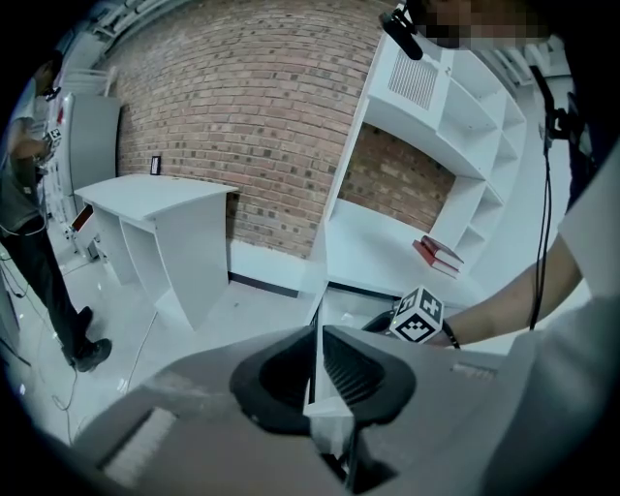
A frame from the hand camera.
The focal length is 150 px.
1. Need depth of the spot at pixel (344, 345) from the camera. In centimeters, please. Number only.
7.9
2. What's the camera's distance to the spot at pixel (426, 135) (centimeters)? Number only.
42.1
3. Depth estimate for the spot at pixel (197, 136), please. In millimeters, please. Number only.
630
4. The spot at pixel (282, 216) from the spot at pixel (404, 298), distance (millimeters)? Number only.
807
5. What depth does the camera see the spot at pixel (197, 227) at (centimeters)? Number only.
55.6
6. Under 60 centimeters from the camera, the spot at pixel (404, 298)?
yes
